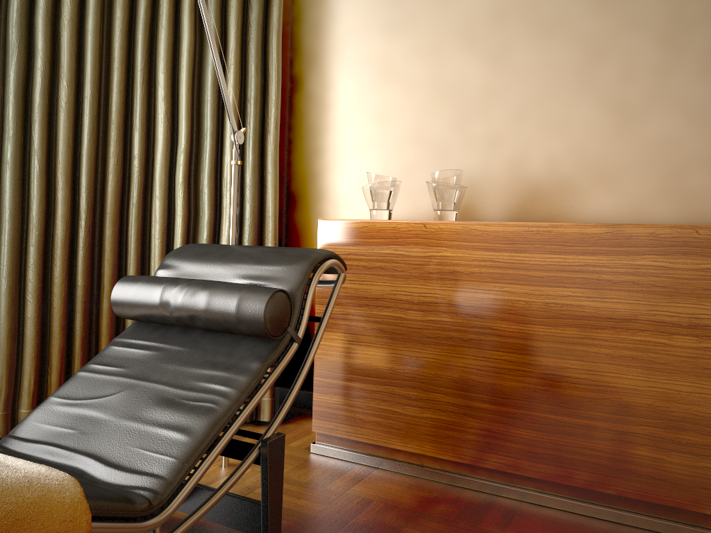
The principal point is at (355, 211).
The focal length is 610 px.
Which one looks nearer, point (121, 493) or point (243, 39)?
point (121, 493)

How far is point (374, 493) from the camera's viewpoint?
6.57 ft

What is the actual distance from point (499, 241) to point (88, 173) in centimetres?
167

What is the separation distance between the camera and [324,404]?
2.32m

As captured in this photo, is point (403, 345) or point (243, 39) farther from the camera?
point (243, 39)

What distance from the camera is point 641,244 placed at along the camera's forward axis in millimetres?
1826

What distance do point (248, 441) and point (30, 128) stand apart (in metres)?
1.53

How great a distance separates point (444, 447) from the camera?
6.86 ft

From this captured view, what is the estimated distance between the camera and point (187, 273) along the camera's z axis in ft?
6.13

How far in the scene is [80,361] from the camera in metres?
2.51

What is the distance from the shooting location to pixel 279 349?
1585 millimetres

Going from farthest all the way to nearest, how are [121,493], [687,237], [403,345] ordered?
[403,345] > [687,237] > [121,493]

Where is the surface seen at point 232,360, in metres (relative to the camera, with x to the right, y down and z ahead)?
(-0.32, 0.38, 1.57)

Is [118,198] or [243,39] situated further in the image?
[243,39]

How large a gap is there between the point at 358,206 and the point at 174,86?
38.4 inches

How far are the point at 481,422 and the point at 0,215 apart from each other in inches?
77.9

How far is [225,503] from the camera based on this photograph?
1.57 metres

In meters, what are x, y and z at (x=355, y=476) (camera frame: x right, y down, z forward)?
(0.00, 0.92, 2.13)

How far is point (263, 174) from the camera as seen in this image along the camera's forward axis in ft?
9.02

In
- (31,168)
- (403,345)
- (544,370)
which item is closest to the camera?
(544,370)

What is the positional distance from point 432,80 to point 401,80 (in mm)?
146

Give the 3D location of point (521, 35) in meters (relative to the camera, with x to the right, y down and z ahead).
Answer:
(0.67, -0.71, 2.46)

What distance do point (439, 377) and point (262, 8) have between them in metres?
1.76
